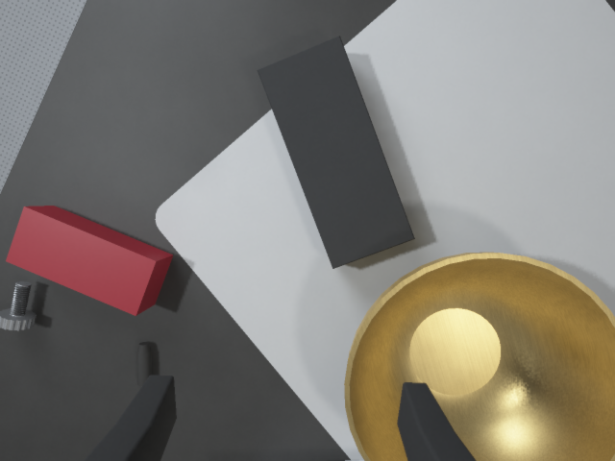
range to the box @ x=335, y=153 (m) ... 0.267
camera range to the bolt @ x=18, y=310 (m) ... 0.307
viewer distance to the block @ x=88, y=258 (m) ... 0.285
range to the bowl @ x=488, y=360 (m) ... 0.298
